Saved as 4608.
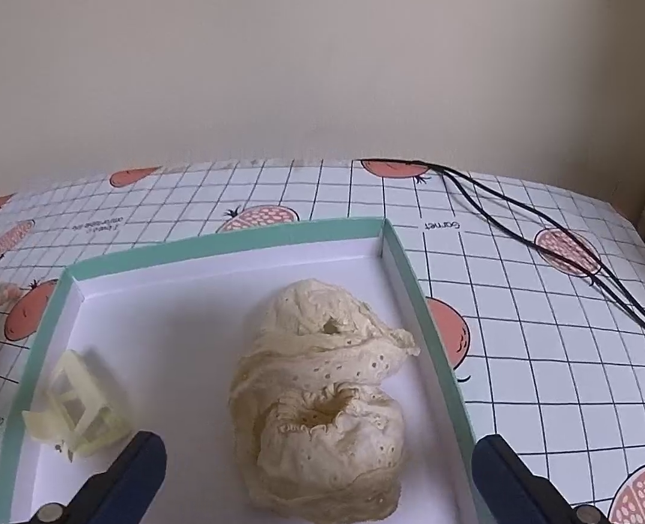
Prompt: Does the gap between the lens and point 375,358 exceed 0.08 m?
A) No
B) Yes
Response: B)

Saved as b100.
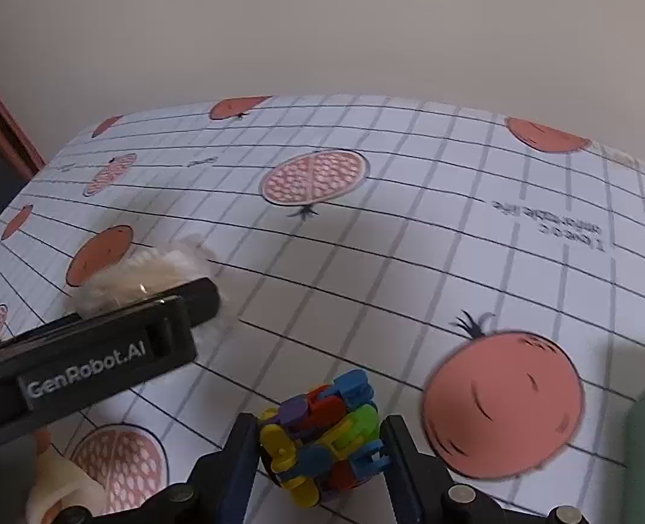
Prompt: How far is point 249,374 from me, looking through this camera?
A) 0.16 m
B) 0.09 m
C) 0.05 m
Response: A)

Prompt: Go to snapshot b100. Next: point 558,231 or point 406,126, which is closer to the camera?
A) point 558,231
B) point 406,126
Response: A)

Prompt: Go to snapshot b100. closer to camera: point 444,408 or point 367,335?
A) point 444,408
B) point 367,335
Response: A)

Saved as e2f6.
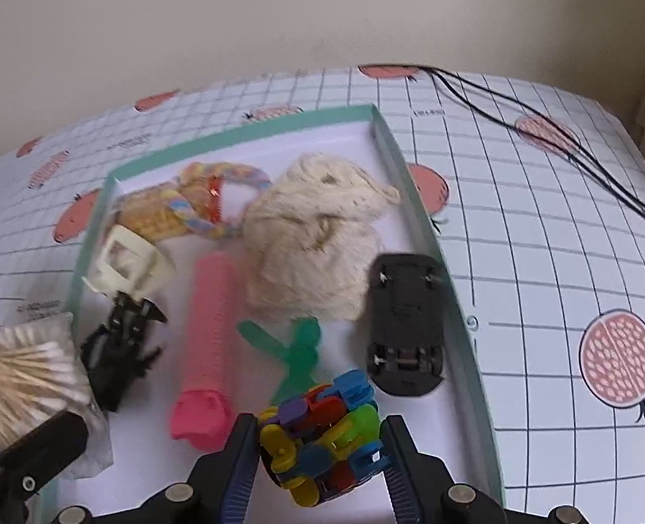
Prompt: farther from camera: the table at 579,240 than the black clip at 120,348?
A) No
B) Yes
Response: B)

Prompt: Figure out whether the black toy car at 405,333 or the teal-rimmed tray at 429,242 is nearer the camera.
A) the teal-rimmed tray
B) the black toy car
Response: B)

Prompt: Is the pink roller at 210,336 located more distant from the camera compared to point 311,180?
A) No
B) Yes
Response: A)

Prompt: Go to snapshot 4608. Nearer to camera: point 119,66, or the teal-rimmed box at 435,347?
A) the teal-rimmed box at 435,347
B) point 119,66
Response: A)

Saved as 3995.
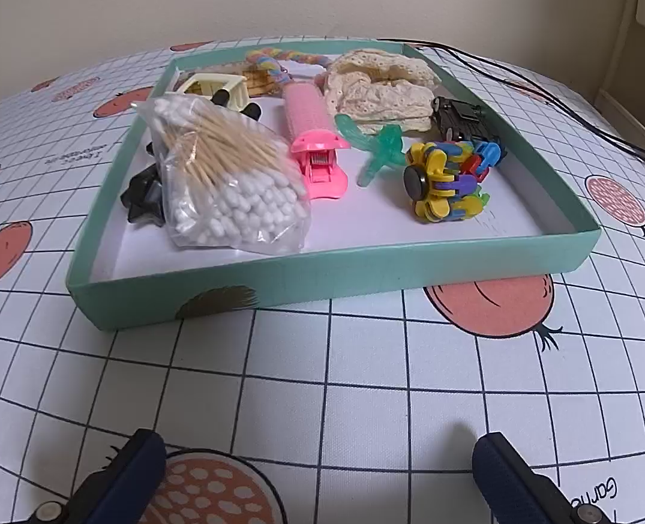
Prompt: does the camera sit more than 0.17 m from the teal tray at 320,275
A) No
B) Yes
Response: A)

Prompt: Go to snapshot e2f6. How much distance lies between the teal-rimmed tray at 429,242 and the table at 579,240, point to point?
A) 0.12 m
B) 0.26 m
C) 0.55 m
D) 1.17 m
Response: A)

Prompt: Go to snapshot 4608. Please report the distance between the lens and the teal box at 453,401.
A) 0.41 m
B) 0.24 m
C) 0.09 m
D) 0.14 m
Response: D)

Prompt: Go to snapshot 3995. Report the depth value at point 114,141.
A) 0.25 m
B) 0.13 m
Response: A)

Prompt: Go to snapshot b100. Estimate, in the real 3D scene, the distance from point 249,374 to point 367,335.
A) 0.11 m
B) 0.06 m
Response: B)

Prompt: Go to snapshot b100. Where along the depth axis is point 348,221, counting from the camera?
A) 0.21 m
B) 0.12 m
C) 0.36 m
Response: A)

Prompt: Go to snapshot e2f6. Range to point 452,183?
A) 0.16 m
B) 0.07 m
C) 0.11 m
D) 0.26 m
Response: D)

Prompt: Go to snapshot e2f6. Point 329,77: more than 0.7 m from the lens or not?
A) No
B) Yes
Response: A)

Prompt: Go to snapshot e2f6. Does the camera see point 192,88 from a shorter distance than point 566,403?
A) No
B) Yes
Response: A)

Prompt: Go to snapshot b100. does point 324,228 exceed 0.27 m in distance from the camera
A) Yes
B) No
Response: B)

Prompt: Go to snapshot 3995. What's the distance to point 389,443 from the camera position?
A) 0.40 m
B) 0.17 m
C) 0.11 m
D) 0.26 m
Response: C)

